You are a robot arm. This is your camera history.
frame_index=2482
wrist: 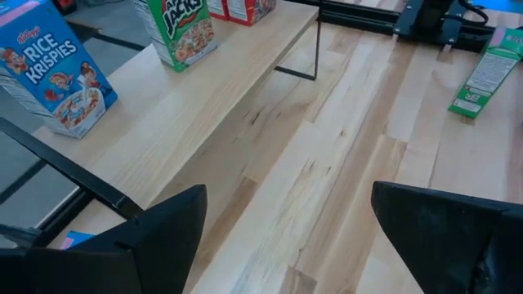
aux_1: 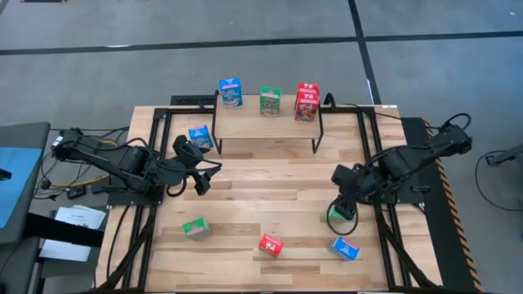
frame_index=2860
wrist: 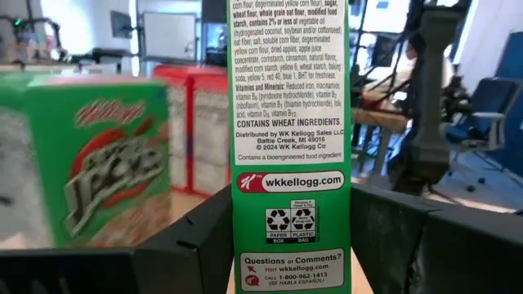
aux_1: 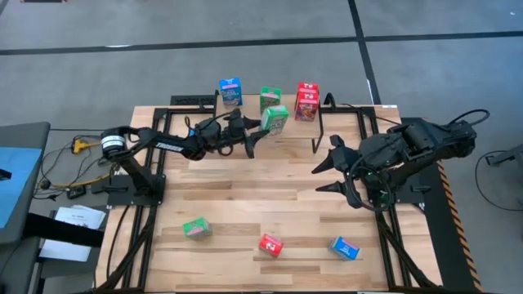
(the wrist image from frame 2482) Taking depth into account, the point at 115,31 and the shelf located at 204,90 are 282 cm apart.
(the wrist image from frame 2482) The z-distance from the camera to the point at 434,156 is 42 cm.
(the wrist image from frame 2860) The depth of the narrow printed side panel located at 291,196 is 9 cm.
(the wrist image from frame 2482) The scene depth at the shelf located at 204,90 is 33 cm.
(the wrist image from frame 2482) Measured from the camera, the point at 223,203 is 42 cm away.
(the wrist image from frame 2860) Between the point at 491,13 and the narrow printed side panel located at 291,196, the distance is 432 cm.
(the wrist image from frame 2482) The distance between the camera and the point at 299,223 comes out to 39 cm.
